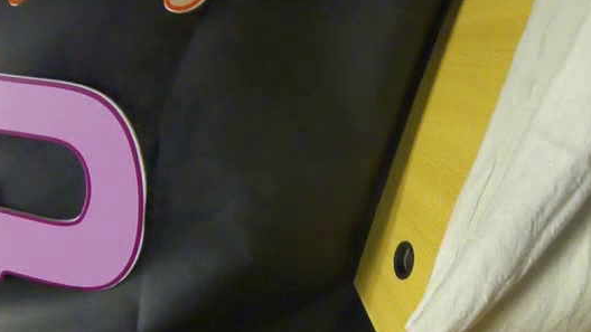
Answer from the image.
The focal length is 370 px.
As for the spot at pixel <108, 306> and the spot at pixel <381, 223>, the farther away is the spot at pixel <381, 223>.
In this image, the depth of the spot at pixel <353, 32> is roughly 45 centimeters.
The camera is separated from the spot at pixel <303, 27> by 43 centimeters.
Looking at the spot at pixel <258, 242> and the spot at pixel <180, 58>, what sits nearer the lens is the spot at pixel <180, 58>.
